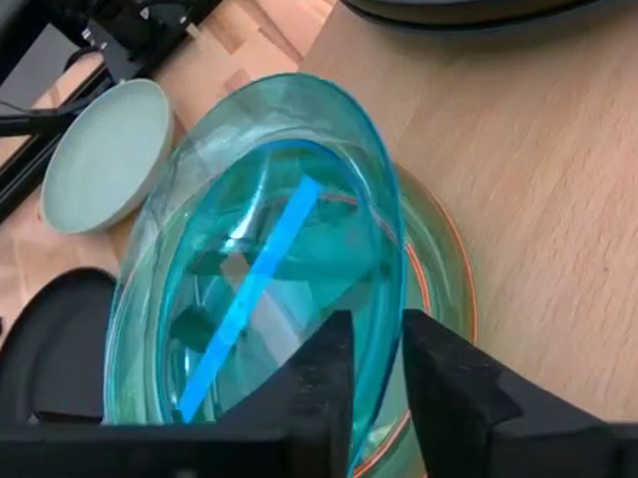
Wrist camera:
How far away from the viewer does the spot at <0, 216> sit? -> 0.645 metres.
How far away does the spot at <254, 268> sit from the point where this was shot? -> 0.171 metres.
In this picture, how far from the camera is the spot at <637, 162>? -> 0.150 metres.
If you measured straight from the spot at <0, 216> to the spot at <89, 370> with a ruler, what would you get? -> 0.332 metres.
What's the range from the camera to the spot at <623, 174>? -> 0.151 metres.
